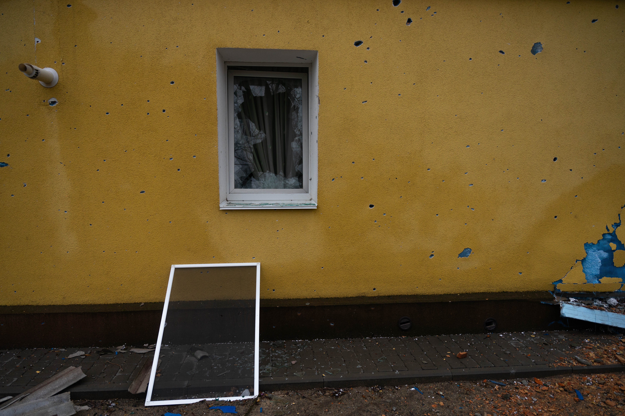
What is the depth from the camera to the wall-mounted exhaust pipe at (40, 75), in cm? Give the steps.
Opposite edges: (19, 69), (58, 77)
Actual size across the line of sight ≈ 33.4 cm
Apparent size = √((58 − 19)² + (77 − 69)²) = 40 px
Focal length ≈ 330 px
Distance = focal length × actual size ÷ apparent size = 330 × 33.4 ÷ 40 = 275.6 cm
